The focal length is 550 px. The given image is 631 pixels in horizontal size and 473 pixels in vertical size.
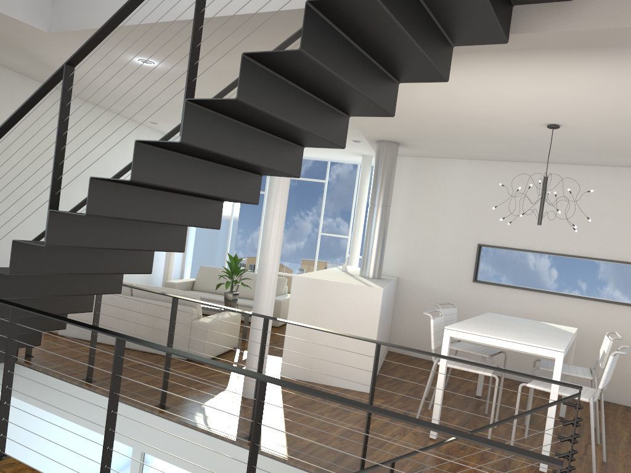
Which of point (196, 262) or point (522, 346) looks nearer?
point (522, 346)

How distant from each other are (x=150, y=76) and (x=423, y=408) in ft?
11.9

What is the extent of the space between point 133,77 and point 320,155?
383cm

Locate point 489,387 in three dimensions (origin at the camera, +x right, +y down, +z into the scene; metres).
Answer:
(1.34, 1.05, 4.19)

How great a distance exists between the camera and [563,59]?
2636 mm

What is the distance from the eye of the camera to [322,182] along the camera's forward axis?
8.98m

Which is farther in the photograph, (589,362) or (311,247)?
(311,247)

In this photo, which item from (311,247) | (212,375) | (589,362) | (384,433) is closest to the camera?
(384,433)

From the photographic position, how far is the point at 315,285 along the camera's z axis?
176 inches

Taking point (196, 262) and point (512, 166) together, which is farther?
point (196, 262)

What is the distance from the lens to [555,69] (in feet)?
9.13

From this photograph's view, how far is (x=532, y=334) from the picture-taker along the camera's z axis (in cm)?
363

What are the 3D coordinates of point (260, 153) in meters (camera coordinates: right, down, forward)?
(-0.26, -0.46, 2.58)

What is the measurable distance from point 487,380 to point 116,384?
406 centimetres

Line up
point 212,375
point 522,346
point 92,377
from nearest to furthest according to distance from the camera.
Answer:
point 522,346 < point 92,377 < point 212,375

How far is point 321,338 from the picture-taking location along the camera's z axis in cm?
445

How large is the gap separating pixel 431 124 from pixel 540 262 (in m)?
2.10

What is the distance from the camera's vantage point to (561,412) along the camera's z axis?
4371 millimetres

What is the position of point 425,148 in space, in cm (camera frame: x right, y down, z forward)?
(110, -103, 547)

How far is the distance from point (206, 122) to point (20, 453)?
5.53m

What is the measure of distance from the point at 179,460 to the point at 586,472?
243 cm

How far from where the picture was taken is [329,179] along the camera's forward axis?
896 cm

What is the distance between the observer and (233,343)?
519 centimetres
